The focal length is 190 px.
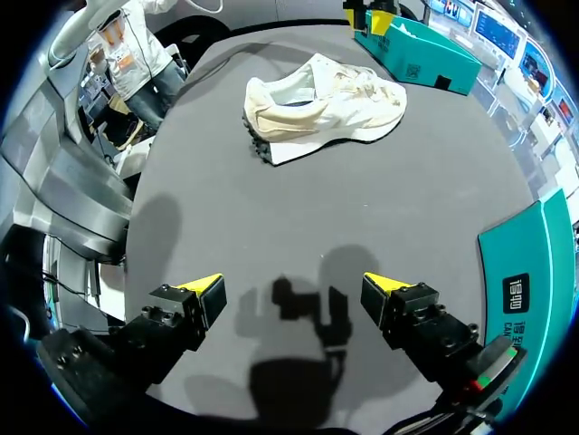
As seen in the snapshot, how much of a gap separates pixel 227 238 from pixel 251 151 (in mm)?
144

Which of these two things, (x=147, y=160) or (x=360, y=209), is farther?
(x=147, y=160)

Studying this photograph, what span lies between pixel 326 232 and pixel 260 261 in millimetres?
89

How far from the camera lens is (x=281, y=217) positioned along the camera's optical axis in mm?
249

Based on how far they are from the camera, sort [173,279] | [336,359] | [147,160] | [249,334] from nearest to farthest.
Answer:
[336,359], [249,334], [173,279], [147,160]

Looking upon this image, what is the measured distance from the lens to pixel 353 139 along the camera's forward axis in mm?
287

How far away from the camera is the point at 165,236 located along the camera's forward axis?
25.4cm

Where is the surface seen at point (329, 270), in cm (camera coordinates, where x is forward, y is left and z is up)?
(21.6, -4.3, -7.3)

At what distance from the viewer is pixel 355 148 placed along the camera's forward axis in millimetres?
279

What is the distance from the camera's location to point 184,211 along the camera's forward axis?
0.879 feet

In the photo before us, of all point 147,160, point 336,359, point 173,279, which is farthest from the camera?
point 147,160

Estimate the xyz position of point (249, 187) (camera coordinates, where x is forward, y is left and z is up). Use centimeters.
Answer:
(27.1, 6.4, 3.1)

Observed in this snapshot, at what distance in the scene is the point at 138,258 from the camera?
0.798ft

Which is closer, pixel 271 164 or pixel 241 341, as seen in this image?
pixel 241 341

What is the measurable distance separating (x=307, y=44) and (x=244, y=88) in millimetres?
325

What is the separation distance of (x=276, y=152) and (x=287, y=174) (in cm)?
3.5

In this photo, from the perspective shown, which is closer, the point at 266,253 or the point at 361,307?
the point at 361,307

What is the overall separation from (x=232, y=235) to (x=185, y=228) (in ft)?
0.271

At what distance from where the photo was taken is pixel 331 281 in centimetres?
21.1

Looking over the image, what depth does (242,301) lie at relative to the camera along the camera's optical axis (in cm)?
21.1

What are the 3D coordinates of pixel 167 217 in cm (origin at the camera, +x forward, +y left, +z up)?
(26.8, 20.7, -1.3)

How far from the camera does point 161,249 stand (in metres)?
0.246

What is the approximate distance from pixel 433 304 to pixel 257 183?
0.253 meters
